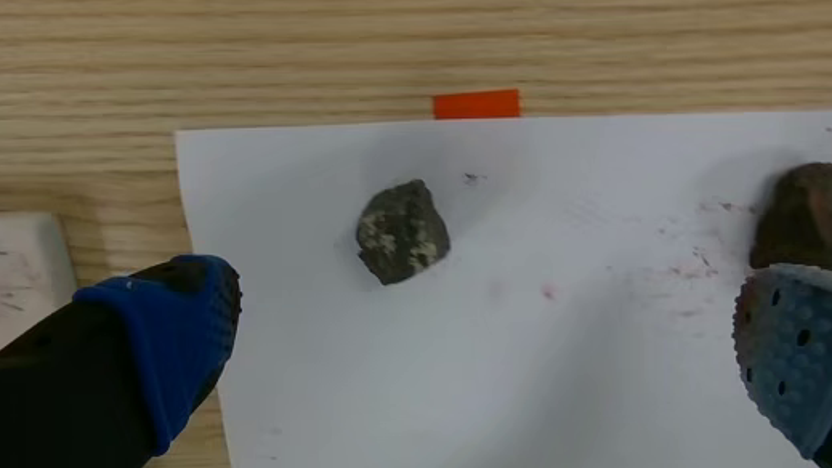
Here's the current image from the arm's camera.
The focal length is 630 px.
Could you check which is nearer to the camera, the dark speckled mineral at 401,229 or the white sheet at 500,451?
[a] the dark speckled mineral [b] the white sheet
a
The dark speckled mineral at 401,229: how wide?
19 millimetres.
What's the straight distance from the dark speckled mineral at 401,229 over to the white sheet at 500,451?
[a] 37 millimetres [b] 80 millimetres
b
